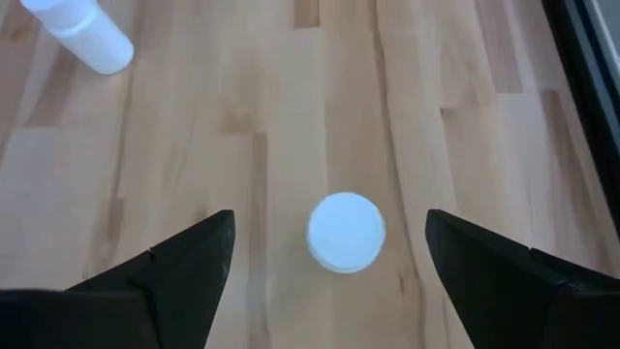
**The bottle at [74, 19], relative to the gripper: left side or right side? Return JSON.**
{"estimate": "left"}

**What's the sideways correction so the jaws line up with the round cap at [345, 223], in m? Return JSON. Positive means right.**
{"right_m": 0.007}

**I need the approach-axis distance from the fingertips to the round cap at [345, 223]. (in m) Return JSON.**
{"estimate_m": 0.035}

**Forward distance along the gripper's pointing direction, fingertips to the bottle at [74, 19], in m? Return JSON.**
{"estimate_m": 0.149}

